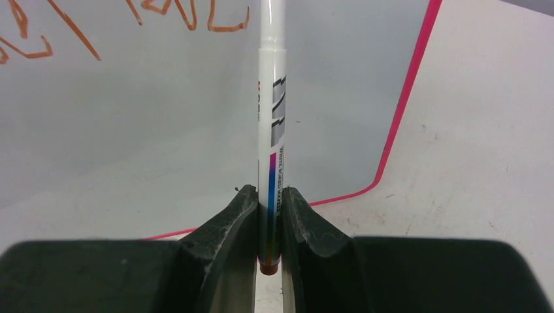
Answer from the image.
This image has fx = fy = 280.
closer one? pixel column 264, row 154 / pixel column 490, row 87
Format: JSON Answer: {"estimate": "pixel column 264, row 154"}
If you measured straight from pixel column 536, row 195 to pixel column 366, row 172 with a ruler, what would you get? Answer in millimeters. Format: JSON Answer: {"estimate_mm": 196}
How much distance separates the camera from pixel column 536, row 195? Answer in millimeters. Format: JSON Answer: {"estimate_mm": 291}
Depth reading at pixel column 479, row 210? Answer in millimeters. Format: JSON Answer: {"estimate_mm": 291}
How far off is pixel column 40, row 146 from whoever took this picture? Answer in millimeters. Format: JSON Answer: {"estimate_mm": 159}
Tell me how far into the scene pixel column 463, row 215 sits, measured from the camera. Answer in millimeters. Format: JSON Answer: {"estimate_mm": 291}
